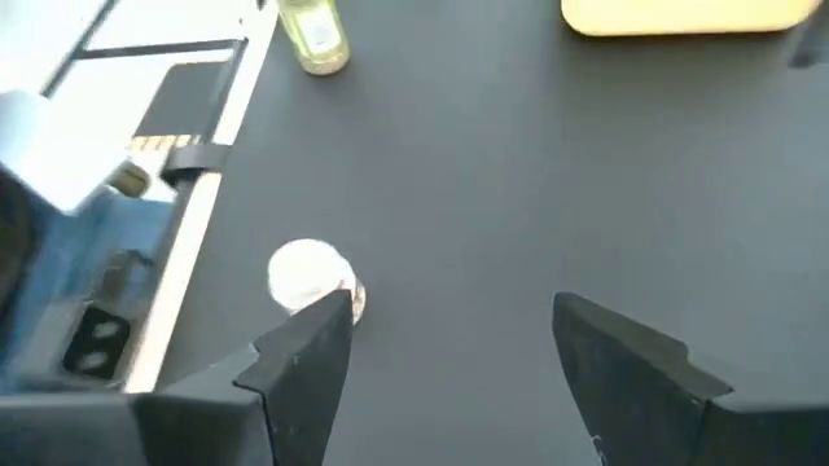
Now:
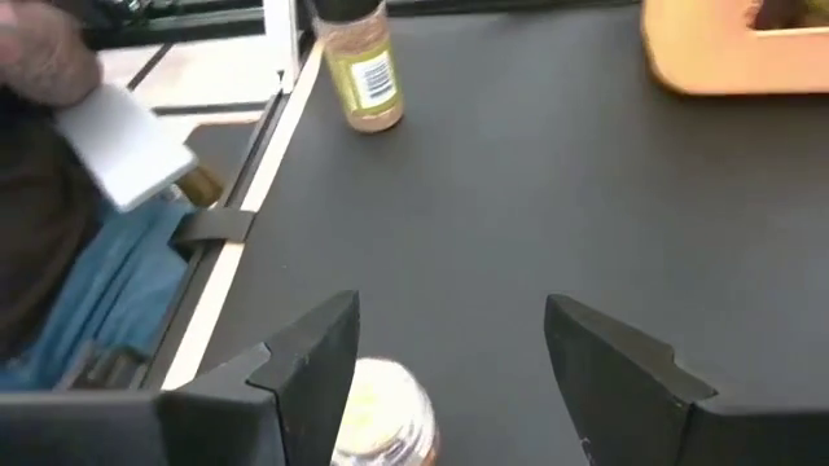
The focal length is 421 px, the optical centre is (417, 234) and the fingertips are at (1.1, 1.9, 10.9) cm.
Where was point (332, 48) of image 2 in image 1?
[282, 2]
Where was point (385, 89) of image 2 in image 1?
[330, 39]
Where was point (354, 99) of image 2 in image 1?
[303, 45]
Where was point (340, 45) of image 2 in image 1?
[286, 1]
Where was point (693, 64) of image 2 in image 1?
[593, 9]
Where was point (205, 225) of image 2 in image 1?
[186, 157]
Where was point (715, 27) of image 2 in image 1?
out of view
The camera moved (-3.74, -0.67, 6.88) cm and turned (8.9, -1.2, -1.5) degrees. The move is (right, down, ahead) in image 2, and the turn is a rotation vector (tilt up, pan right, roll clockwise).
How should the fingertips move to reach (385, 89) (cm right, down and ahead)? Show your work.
Same point in image 1: (330, 39)
Lens distortion: small
Corrected for the turn = (330, 39) rotated by (-8.9, 1.2, 1.5) degrees = (348, 112)
Shift in x = 348 − 385 = -37 px
Pixels from centre = 348 − 417 = -69 px
Depth = (focal length × move right − pixels from centre × move ahead) / shift = (421 × (-3.74) − (-69) × 6.88) / (-37) = (-1574.54 − (-474.72)) / (-37) = -1099.82 / (-37) = 29.7 cm
Right of the camera = (x − centre x) × depth / focal length = (385 − 417) × 29.7 / 421 = -2.3 cm
Down from the camera = (y − centre y) × depth / focal length = (89 − 234) × 29.7 / 421 = -10.2 cm
Offset = (right, down, depth) − fingertips = (-2.3, -10.2, 29.7) − (1.1, 1.9, 10.9) = (-3.4, -12.1, 18.8) cm
Would the fingertips close on that exact spot? no
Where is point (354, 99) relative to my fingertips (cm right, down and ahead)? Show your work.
Same point in image 1: (303, 45)
Lens distortion: small
Corrected for the turn = (303, 45) rotated by (-8.9, 1.2, 1.5) degrees = (322, 117)
Shift in x = 322 − 354 = -32 px
Pixels from centre = 322 − 417 = -95 px
Depth = (focal length × move right − pixels from centre × move ahead) / shift = (421 × (-3.74) − (-95) × 6.88) / (-32) = (-1574.54 − (-653.6)) / (-32) = -920.94 / (-32) = 28.8 cm
Right of the camera = (x − centre x) × depth / focal length = (354 − 417) × 28.8 / 421 = -4.3 cm
Down from the camera = (y − centre y) × depth / focal length = (99 − 234) × 28.8 / 421 = -9.2 cm
Offset = (right, down, depth) − fingertips = (-4.3, -9.2, 28.8) − (1.1, 1.9, 10.9) = (-5.4, -11.1, 17.9) cm
Would the fingertips close on that exact spot? no
